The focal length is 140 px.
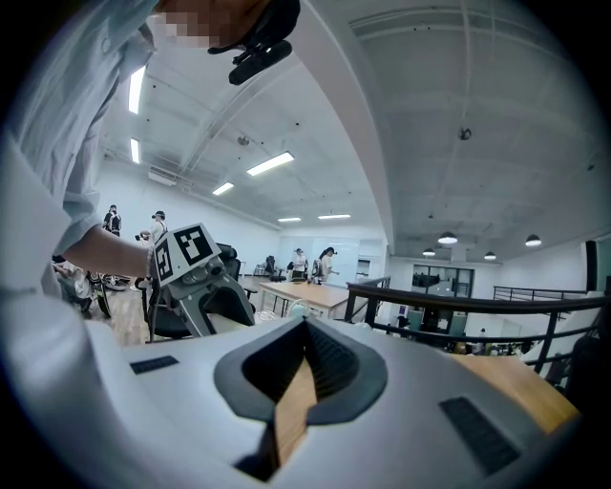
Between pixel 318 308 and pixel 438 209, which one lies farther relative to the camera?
pixel 438 209

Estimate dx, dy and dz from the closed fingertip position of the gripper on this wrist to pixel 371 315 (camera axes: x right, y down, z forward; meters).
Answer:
(0.410, 0.409, 0.708)

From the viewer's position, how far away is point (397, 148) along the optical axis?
7.269ft

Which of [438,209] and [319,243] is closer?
[438,209]

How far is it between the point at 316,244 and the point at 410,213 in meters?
3.726

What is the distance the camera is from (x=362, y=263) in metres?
5.197

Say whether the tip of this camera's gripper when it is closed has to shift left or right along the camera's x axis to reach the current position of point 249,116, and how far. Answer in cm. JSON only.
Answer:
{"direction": "left", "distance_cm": 113.0}

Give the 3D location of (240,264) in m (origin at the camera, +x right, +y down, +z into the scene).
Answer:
(-1.005, 0.309, 1.985)

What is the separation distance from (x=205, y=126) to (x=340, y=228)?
528.2 centimetres

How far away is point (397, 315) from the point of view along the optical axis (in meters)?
5.901

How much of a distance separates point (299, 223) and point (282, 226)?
917mm

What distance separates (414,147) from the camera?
80.83 inches

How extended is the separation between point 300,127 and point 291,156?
86.5 centimetres

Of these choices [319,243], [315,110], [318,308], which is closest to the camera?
[318,308]

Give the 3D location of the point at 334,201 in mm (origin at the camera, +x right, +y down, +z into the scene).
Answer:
(966, -1551, 5124)

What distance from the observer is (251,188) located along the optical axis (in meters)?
4.970

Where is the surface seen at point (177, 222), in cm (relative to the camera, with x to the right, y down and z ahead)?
(-473.2, -76.0, 408.9)

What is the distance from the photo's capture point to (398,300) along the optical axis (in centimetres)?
74.3

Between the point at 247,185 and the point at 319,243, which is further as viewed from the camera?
the point at 319,243

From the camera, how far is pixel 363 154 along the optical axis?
3.886 feet

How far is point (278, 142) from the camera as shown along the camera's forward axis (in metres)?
2.825

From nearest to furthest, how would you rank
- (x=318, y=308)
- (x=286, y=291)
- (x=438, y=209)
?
(x=318, y=308) → (x=286, y=291) → (x=438, y=209)

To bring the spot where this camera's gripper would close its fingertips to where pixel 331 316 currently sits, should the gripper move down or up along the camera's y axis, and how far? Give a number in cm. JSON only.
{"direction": "down", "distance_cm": 62.5}

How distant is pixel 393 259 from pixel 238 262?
620.2 cm

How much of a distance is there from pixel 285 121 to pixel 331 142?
1033mm

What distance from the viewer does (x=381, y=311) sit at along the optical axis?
3.090 meters

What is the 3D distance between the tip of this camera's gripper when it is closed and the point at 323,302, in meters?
1.318
